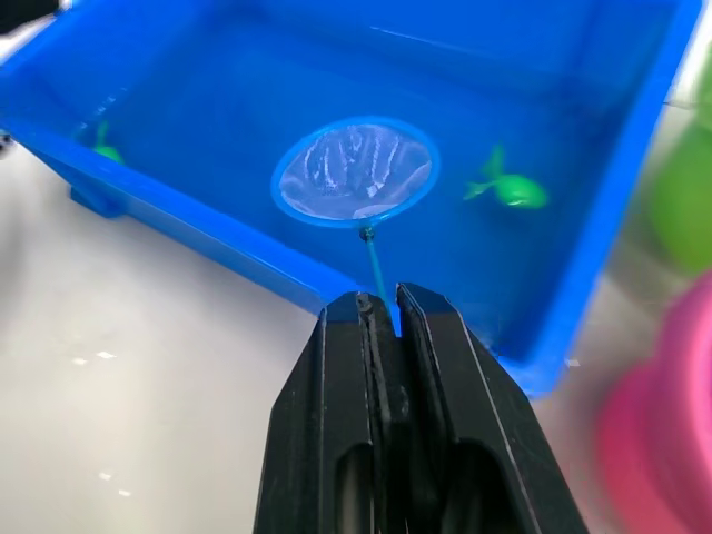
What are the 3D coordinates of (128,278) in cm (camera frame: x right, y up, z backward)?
(-12.6, -0.8, -23.9)

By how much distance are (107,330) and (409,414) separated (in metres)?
0.22

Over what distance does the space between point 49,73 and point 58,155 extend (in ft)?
0.21

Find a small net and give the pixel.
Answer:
(353, 168)

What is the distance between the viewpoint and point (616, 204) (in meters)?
0.15

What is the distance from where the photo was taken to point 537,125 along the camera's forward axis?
0.769 ft

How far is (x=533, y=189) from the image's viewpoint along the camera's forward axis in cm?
21.0

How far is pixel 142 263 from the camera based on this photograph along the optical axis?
0.794ft

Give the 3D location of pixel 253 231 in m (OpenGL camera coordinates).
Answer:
(-0.038, 0.012, -0.161)

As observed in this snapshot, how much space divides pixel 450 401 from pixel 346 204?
0.15m

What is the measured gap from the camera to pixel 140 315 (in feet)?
0.75

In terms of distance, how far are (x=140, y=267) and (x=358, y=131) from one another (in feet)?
0.46

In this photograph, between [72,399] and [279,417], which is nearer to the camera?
[279,417]

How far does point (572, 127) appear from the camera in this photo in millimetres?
232

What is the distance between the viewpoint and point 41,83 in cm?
22.7

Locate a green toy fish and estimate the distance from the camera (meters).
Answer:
(510, 189), 0.209 meters

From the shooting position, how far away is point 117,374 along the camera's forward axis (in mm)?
216

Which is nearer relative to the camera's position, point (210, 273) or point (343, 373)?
point (343, 373)

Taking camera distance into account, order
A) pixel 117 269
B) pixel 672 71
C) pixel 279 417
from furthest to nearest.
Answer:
pixel 117 269, pixel 672 71, pixel 279 417
